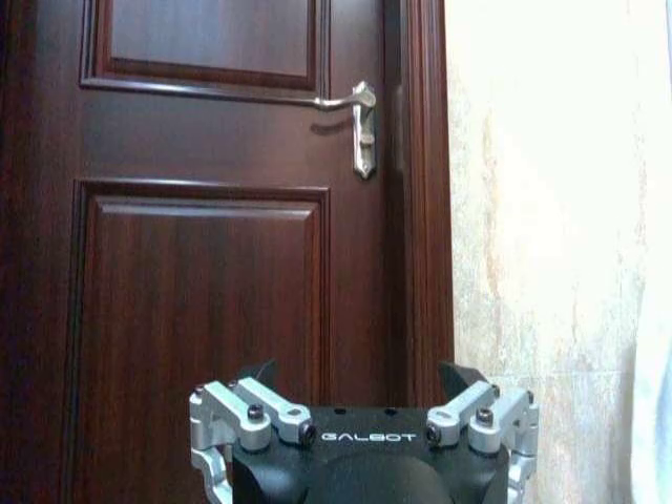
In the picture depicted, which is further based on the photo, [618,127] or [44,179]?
[618,127]

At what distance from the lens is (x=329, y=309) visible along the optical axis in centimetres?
66.7

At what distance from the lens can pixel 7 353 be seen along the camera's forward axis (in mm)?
567

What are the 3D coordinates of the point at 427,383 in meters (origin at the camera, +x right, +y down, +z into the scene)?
(0.140, 0.158, 0.565)

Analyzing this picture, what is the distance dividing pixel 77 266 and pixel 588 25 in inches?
40.75

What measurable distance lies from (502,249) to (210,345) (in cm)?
54.8

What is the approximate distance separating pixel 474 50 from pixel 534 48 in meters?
0.13

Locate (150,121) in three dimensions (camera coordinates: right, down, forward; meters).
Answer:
(-0.357, -0.187, 0.634)

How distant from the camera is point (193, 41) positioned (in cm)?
66.0

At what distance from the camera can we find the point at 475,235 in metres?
0.61

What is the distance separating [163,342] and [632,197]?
3.023 feet

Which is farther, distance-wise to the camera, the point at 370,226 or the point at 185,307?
the point at 370,226

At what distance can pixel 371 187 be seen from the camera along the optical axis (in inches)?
27.38

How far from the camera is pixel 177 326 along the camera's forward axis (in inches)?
24.45

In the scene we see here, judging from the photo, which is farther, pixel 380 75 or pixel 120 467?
pixel 380 75

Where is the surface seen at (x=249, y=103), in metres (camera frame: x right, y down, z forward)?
(-0.183, -0.223, 0.669)

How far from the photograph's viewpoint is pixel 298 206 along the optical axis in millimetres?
671

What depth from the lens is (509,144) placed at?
0.64 m

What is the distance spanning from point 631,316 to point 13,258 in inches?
43.94

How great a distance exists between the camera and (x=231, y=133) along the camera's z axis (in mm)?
658

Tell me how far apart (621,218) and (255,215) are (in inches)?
27.95
